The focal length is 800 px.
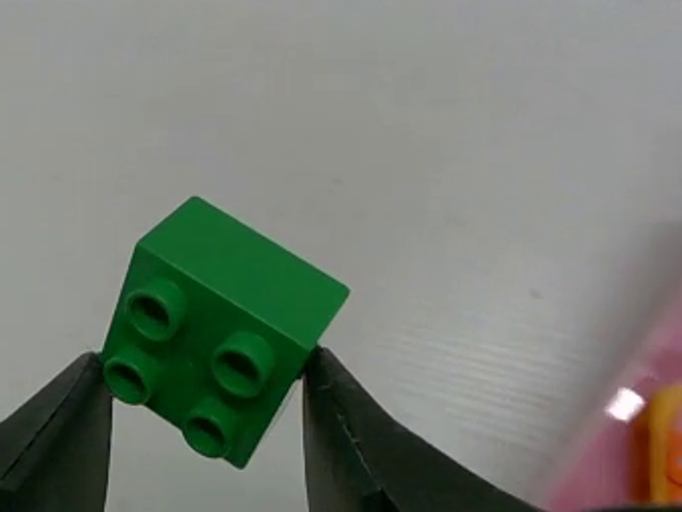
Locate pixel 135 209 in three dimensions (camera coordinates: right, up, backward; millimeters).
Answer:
(-102, 23, -384)

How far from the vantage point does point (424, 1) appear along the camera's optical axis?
403 millimetres

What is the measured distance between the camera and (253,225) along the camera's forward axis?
0.376m

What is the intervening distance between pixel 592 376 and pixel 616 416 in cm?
1.8

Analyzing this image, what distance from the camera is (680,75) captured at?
0.379 meters

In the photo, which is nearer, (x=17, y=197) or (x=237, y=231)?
(x=237, y=231)

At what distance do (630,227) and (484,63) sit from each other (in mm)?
102

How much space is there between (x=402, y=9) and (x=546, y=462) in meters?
0.225

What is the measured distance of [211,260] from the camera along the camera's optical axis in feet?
0.411

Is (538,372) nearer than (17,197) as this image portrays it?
Yes

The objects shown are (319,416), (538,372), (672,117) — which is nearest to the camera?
(319,416)

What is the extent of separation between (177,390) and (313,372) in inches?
0.89

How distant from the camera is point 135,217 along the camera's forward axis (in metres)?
0.383

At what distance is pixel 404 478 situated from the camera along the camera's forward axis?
8.7 centimetres

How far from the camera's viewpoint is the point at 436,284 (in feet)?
1.182

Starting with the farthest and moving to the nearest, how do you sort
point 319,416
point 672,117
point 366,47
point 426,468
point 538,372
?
point 366,47 > point 672,117 > point 538,372 > point 319,416 > point 426,468

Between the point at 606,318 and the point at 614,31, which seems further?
the point at 614,31

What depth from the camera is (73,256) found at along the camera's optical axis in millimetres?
379

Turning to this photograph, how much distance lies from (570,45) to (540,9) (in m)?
0.024

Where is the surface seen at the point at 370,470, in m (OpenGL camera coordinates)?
(0.003, -0.024, -0.089)

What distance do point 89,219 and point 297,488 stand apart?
6.52 inches

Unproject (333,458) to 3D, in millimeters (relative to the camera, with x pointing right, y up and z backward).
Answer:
(-1, -25, -98)

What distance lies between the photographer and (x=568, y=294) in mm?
354
